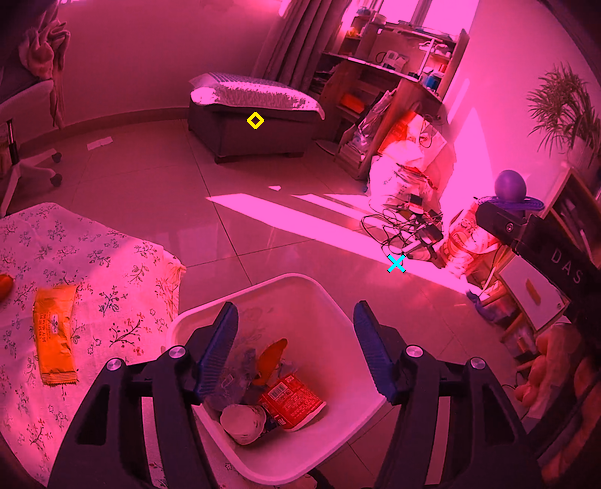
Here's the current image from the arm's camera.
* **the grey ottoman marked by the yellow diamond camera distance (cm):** 92
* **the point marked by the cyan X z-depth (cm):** 86
